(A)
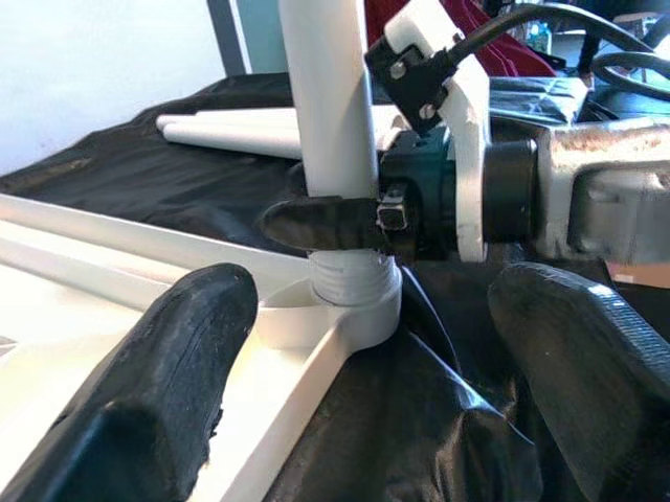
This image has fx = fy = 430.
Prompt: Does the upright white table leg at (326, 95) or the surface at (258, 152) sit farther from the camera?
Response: the surface at (258, 152)

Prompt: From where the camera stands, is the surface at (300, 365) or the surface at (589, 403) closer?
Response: the surface at (589, 403)

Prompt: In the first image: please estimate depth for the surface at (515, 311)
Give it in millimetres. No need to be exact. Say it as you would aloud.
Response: ninety-three millimetres

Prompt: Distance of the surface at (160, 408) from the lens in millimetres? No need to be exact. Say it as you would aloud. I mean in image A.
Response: fifty-eight millimetres

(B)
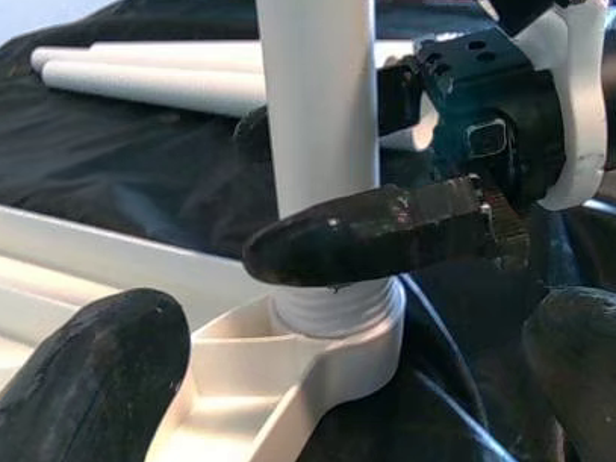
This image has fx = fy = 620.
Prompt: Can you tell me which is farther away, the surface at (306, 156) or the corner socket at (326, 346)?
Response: the corner socket at (326, 346)

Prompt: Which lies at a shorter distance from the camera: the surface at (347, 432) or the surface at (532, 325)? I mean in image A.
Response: the surface at (532, 325)

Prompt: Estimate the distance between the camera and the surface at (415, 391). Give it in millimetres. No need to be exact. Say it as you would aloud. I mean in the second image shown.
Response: two hundred forty-two millimetres

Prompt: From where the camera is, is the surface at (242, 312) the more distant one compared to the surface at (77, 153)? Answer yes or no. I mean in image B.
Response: no

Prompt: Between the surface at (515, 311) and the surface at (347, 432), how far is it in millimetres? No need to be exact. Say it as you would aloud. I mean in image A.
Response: one hundred forty-four millimetres

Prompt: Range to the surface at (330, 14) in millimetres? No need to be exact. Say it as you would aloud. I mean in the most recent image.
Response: one hundred seventy-six millimetres

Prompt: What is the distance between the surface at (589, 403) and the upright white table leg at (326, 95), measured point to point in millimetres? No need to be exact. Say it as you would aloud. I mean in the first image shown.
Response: one hundred forty-nine millimetres

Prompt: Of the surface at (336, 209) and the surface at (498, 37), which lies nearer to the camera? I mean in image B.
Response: the surface at (336, 209)

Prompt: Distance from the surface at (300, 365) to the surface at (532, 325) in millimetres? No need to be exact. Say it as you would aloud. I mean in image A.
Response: one hundred sixty-five millimetres

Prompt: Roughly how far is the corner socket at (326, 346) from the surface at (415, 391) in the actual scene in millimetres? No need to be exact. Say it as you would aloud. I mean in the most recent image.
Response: forty-four millimetres

